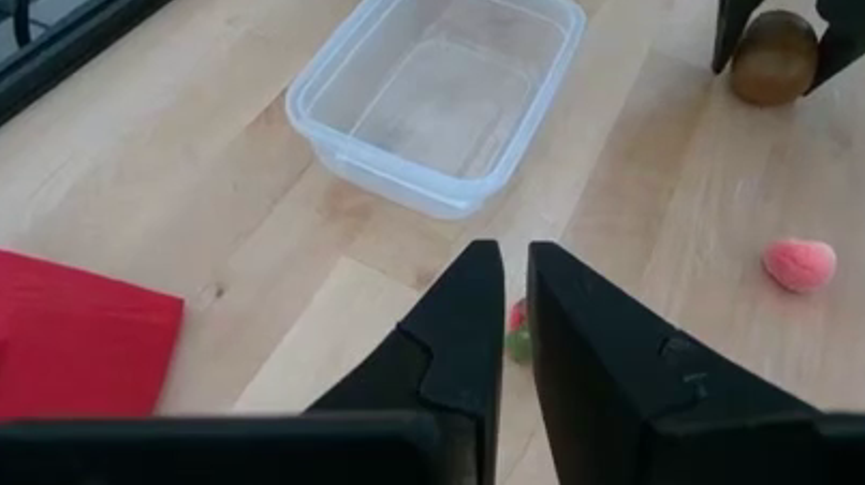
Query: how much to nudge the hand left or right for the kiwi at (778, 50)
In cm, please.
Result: Right: 18.9 centimeters.
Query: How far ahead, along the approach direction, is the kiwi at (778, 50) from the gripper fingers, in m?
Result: Roughly 0.332 meters.
